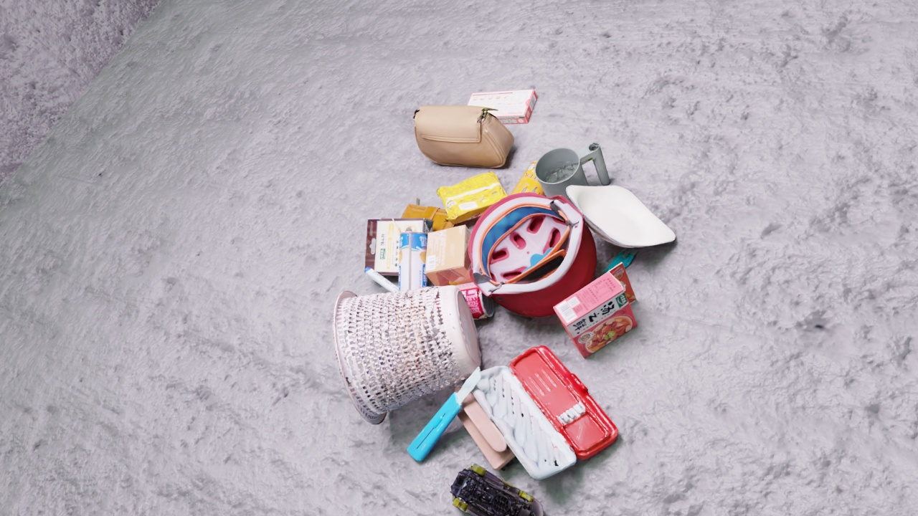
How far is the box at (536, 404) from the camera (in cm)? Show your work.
Opposite edges: (517, 356), (587, 459)
Physical size: about 18.9 cm
Size in the image = sqrt((587 - 517)^2 + (459 - 356)^2) = 125 px
Focal length: about 660 px
Distance = focal length * physical size / size in the image = 660 * 18.9 / 125 = 99.8 cm
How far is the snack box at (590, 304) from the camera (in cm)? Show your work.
Opposite edges: (567, 332), (633, 290)
Physical size: about 12.2 cm
Size in the image = sqrt((633 - 567)^2 + (332 - 290)^2) = 78 px
Distance = focal length * physical size / size in the image = 660 * 12.2 / 78 = 103.2 cm
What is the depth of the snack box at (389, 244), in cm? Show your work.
Opposite edges: (366, 230), (430, 230)
Physical size: about 12.6 cm
Size in the image = 430 - 366 = 64 px
Distance = focal length * physical size / size in the image = 660 * 12.6 / 64 = 129.9 cm
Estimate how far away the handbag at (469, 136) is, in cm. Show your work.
Opposite edges: (414, 132), (514, 139)
Physical size: about 20.5 cm
Size in the image = sqrt((514 - 414)^2 + (139 - 132)^2) = 100 px
Distance = focal length * physical size / size in the image = 660 * 20.5 / 100 = 135.3 cm
